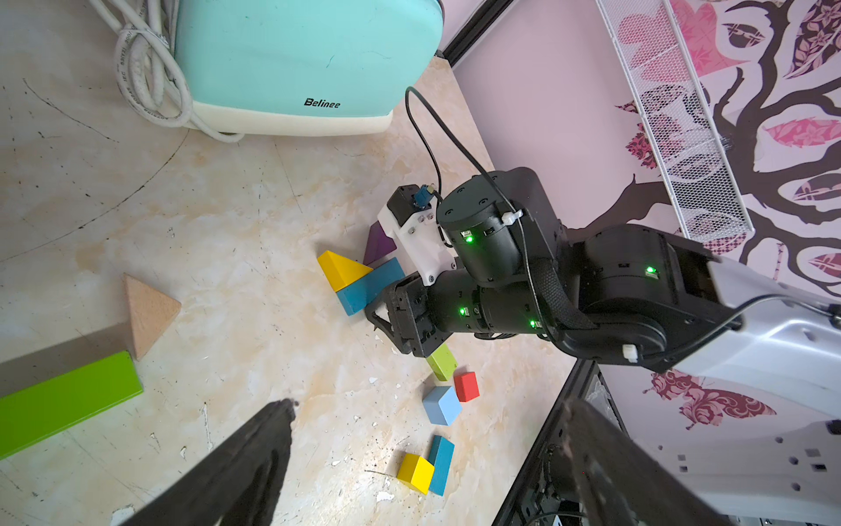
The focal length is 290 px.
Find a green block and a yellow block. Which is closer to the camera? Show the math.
Green block: at (97, 389), depth ≈ 18.0 cm
Yellow block: at (416, 472), depth ≈ 30.5 cm
Compare the depths: 18.0 < 30.5
Closer to the camera: green block
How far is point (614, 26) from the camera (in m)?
0.533
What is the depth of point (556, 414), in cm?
53.9
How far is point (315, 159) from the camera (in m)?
0.368
